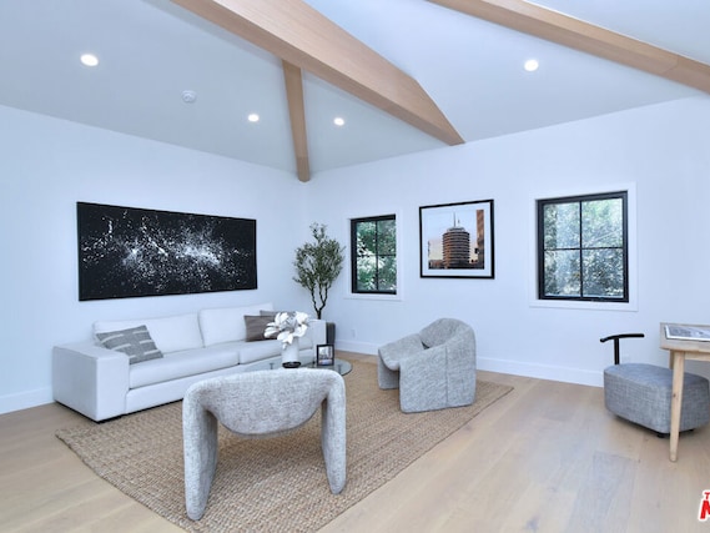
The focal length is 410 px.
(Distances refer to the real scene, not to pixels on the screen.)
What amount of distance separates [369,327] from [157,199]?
10.4 ft

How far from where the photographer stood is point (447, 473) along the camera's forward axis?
2.44 meters

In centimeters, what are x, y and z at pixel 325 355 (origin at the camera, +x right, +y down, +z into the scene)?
(-27, 80, 366)

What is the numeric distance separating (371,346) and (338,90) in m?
3.36

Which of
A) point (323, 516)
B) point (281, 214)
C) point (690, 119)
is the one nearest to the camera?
point (323, 516)

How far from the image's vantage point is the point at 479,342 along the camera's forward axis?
481 cm

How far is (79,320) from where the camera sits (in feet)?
13.4

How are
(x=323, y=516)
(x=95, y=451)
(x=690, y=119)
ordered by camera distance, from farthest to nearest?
(x=690, y=119) → (x=95, y=451) → (x=323, y=516)

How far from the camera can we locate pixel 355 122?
16.1 ft

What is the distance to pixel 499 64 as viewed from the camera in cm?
355

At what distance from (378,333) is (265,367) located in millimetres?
2314

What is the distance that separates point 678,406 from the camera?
2525 mm

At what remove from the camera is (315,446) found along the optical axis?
2845 mm

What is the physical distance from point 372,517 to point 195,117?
4191 millimetres

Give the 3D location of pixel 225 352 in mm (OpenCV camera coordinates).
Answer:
(-1323, 877, 4155)

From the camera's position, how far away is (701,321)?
355 cm

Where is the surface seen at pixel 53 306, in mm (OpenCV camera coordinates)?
(-2882, 380, 3907)

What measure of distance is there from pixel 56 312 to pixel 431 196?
13.9 feet

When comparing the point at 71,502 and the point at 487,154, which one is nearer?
the point at 71,502

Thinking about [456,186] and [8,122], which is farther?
[456,186]

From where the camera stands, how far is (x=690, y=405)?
2811mm

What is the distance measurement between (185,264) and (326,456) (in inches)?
133

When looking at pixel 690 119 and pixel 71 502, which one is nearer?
pixel 71 502
